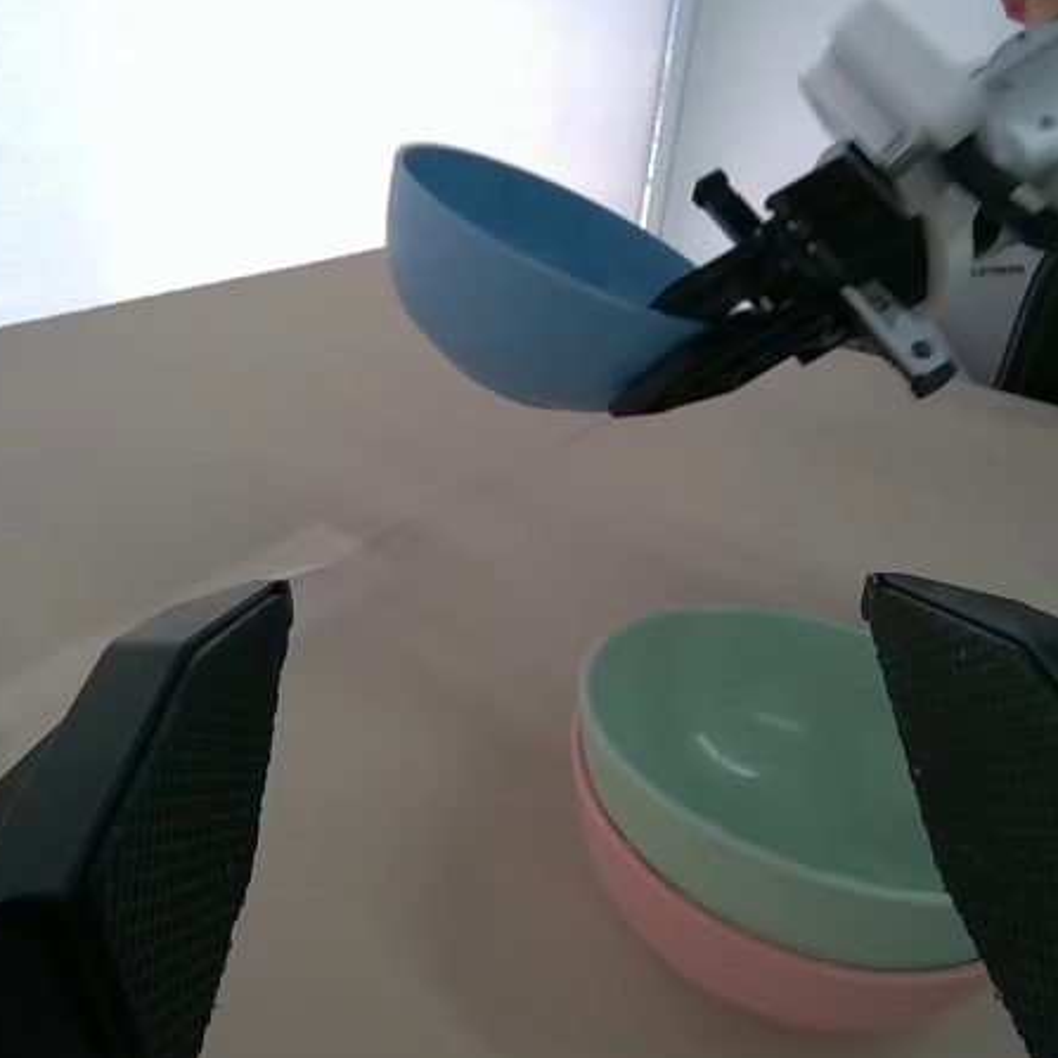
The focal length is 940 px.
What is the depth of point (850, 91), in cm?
26.8
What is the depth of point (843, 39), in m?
0.263
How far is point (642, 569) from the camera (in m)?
0.422
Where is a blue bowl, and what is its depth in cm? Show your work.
Pixel: (524, 280)
Edge pixels: (389, 224), (663, 353)
Apparent size = √((663 - 389)² + (353 - 224)²) = 303 px
Actual size ≈ 9.9 cm
Distance = focal length × actual size / apparent size = 940 × 9.9 / 303 = 30.7 cm
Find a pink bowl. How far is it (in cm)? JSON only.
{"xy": [756, 973], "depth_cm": 21.8}
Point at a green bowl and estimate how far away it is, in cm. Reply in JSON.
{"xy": [744, 753], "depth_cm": 31.7}
